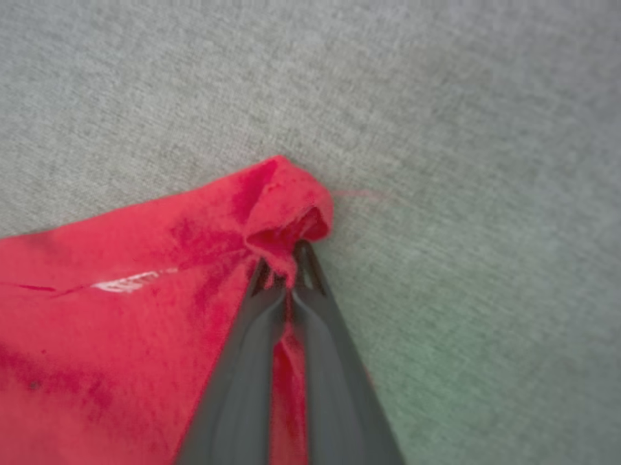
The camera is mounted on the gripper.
(1) Compute the depth of the spot at pixel column 281, row 143 in camera coordinates. In millimetres, please.
Solution: 87 mm
(2) what depth is the spot at pixel column 326, row 244 at
In millimetres, please.
Solution: 92 mm
(3) Is the spot at pixel column 462, row 30 more than 160 mm from where the picture was taken? (Y/N)
Solution: N
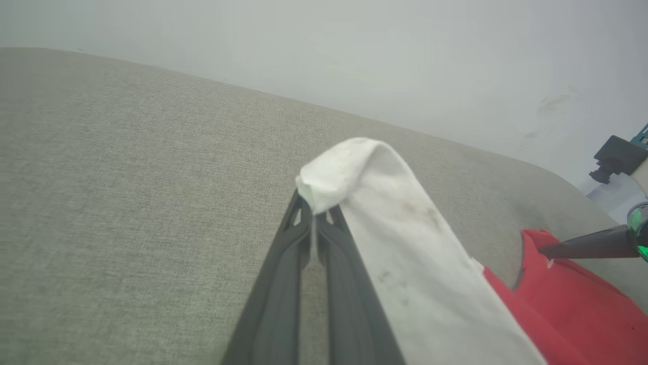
(4) Compute the depth of the spot at pixel column 106, row 250 in camera coordinates. In millimetres, please.
Solution: 140 mm
(5) what depth is the spot at pixel column 192, row 291 at
In millimetres, please.
Solution: 139 mm
(6) Is the spot at pixel column 258, row 219 more than 84 mm from where the picture was taken? (Y/N)
Solution: Y
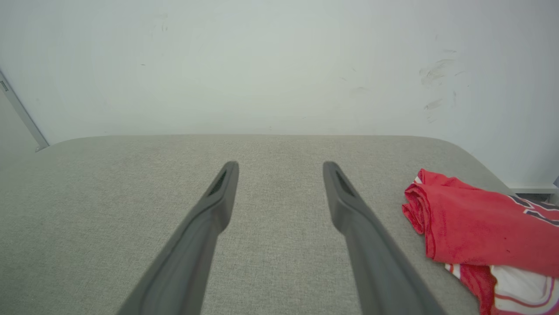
(7) Compute the depth of the spot at pixel column 105, row 153 in camera coordinates. In millimetres, please.
Solution: 486 mm
(8) what depth is the spot at pixel column 79, row 154 at
In millimetres, please.
Solution: 495 mm
(9) Is the spot at pixel column 281, row 154 more than 250 mm from where the picture was taken? (Y/N)
Solution: Y
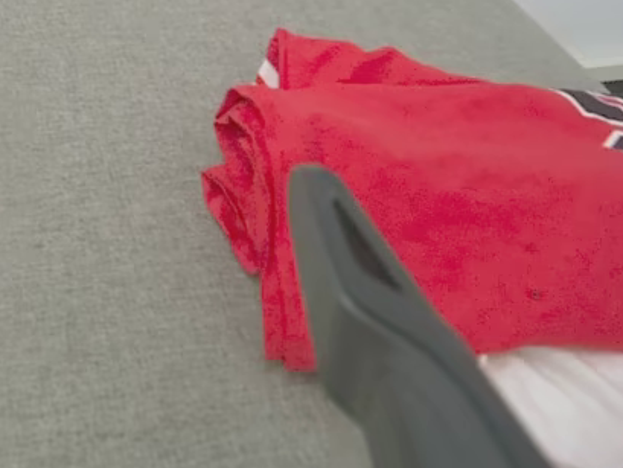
(10) Compute the depth of the spot at pixel column 370, row 31 in camera coordinates. In millimetres, please.
Solution: 379 mm
(11) what depth is the spot at pixel column 81, row 209 at
In millimetres, please.
Solution: 262 mm
(12) Is the spot at pixel column 358, row 278 more than 70 mm from where the picture was taken? (Y/N)
Solution: Y
